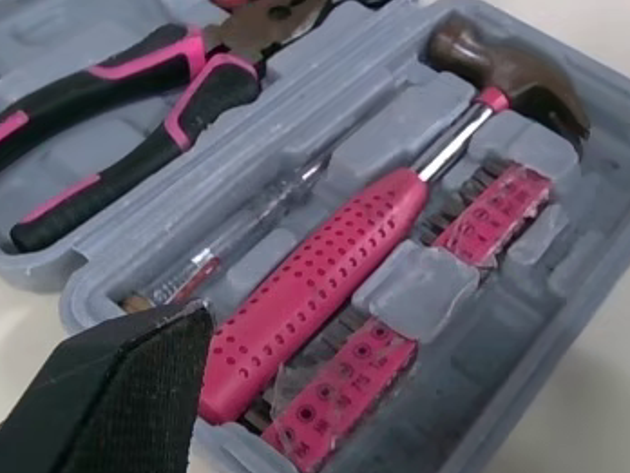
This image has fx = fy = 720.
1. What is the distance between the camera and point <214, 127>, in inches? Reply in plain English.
Point <214, 127> appears at a camera distance of 9.7 inches.
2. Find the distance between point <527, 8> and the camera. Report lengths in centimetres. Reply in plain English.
In this image, the depth of point <527, 8> is roughly 32.3 centimetres.
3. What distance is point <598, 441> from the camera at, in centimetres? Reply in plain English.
Along the camera's viewing axis, point <598, 441> is 20.0 centimetres out.
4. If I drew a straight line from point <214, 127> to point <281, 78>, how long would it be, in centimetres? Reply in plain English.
The Euclidean distance from point <214, 127> to point <281, 78> measures 3.3 centimetres.
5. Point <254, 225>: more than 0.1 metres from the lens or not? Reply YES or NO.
YES
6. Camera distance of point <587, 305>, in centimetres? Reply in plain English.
Along the camera's viewing axis, point <587, 305> is 20.7 centimetres out.
